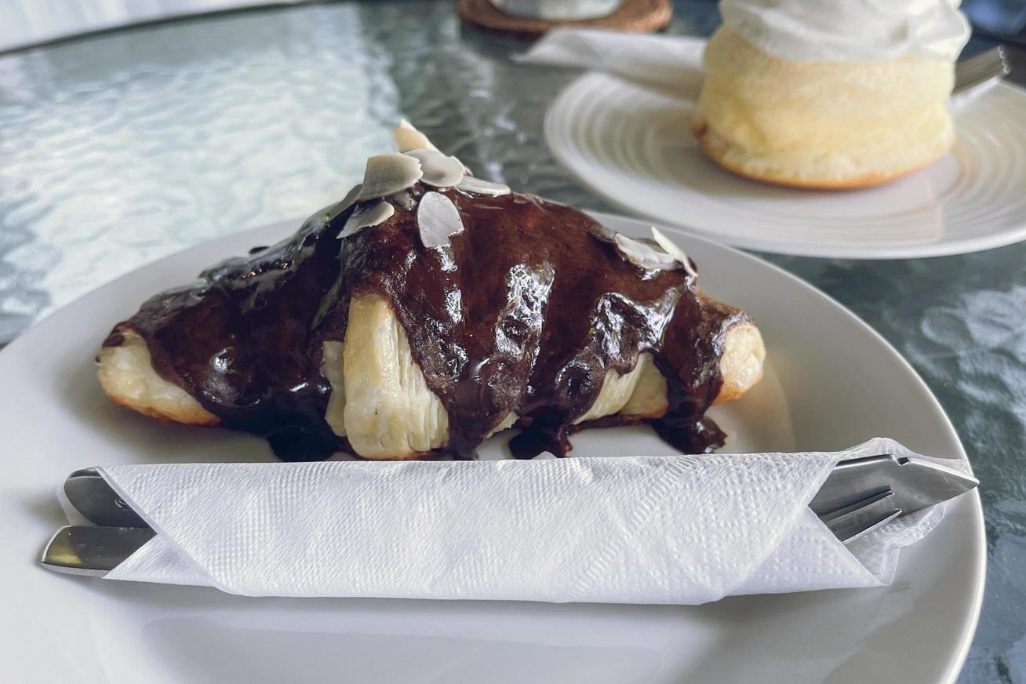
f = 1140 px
Query: Which one is physically bigger: the wooden coaster seen at <625, 18>, or the silver cutlery seen at <836, 503>?
Result: silver cutlery
Query: How long would the white paper napkin seen at <509, 529> be if I held it up to a ruler? Use inches.
Result: 6.3
Query: Guess the length of the chocolate-covered croissant seen at <439, 328>. Use inches.
Result: 5.7
Query: depth of the white paper napkin seen at <509, 529>
Use inches.
Result: 8.7
Query: What depth does the camera see the silver cutlery seen at <836, 503> at? Use inches.
Result: 8.8
Query: Between the round white plate seen at <881, 221> and the wooden coaster seen at <625, 18>, which is further from where the shot was taken?
Result: wooden coaster
